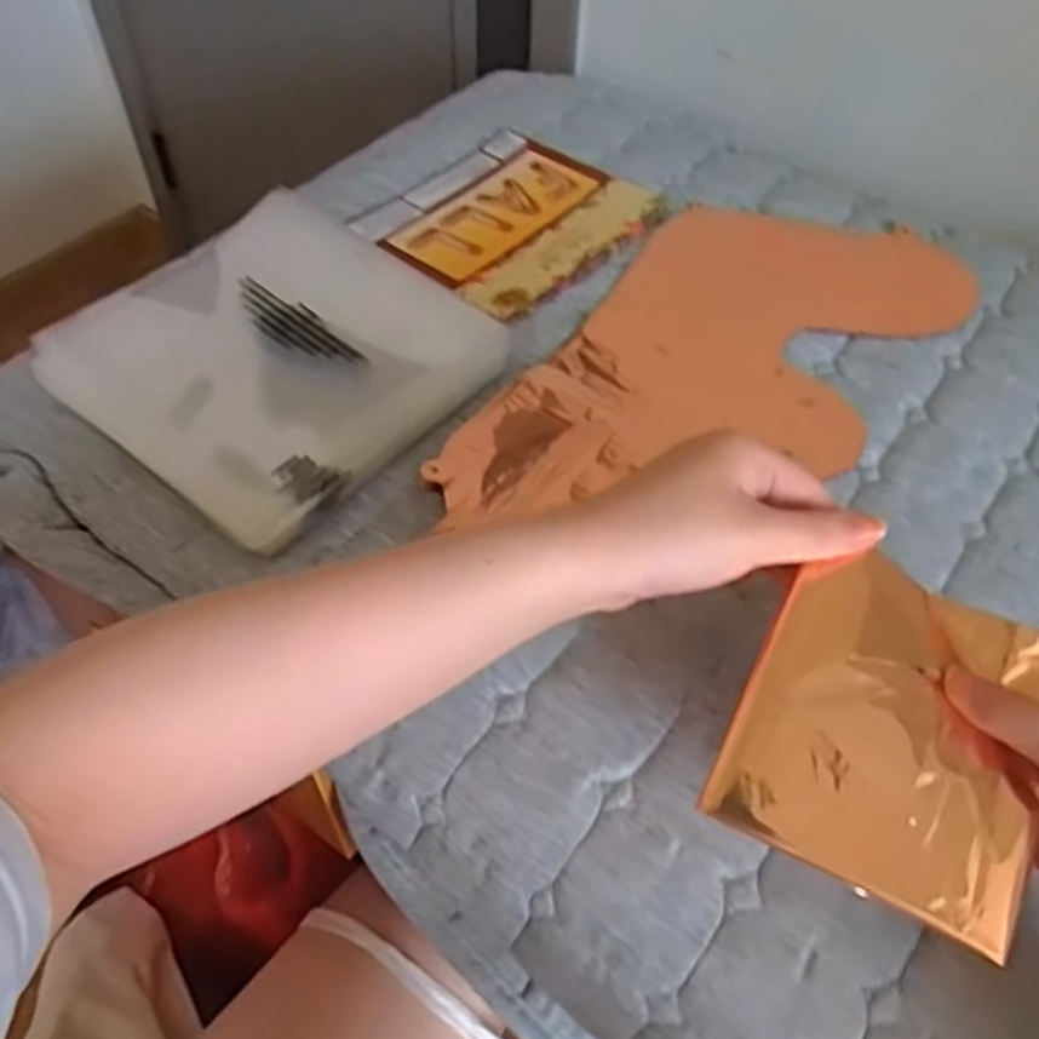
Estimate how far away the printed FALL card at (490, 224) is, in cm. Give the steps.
Endpoints: (349, 224), (666, 206)
True size ≈ 24.4 cm
Size in the image = √((666 - 349)² + (224 - 206)²) = 318 px
Focal length ≈ 900 px
Depth = focal length × true size / size in the image = 900 × 24.4 / 318 = 69.1 cm
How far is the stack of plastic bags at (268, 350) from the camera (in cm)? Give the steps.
Endpoints: (31, 365), (507, 332)
True size ≈ 30.6 cm
Size in the image = √((507 - 31)² + (365 - 332)²) = 477 px
Depth = focal length × true size / size in the image = 900 × 30.6 / 477 = 57.7 cm
